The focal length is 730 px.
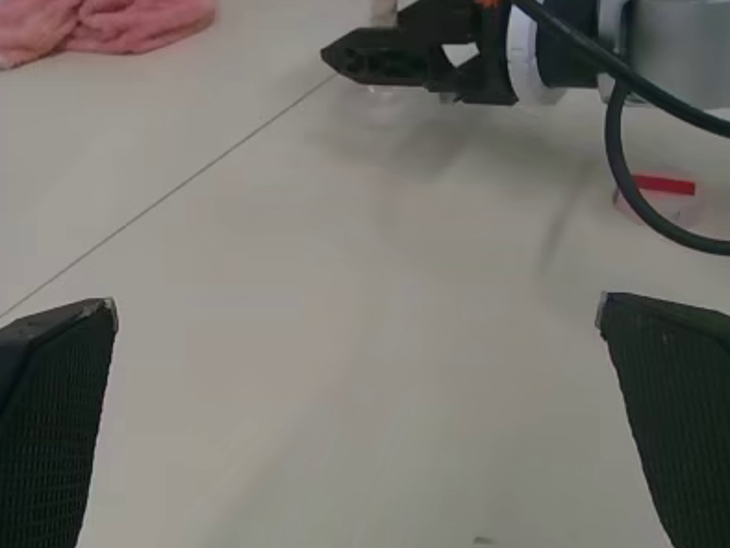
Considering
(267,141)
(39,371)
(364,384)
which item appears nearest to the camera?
(39,371)

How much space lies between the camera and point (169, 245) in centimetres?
34.6

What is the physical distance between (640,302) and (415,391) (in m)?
0.180

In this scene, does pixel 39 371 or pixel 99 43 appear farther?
pixel 99 43

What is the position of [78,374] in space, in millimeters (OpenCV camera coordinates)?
(-34, 12, 85)

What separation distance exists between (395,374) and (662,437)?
0.636ft

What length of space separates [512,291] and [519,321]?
18mm

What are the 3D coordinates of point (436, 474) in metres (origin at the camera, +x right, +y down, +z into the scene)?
(0.023, 0.067, 0.247)

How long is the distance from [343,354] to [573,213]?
0.137m

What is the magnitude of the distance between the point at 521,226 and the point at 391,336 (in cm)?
9.2

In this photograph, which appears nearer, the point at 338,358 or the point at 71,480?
the point at 71,480

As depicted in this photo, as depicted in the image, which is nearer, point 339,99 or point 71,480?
point 71,480

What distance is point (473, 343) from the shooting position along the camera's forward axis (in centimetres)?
29.3

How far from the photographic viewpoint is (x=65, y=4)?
53.5 cm

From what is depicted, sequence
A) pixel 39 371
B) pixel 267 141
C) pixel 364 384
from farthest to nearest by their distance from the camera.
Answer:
pixel 267 141 → pixel 364 384 → pixel 39 371

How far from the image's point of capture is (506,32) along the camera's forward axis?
0.317 metres

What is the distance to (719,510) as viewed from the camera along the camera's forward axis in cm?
7.9

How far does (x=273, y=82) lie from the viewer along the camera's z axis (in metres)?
0.481

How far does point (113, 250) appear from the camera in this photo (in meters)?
0.343

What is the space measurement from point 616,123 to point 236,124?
22.4 cm

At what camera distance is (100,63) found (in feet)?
1.725

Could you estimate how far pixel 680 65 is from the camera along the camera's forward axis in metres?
0.284

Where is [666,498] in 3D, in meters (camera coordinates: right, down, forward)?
(0.035, 0.027, 0.089)
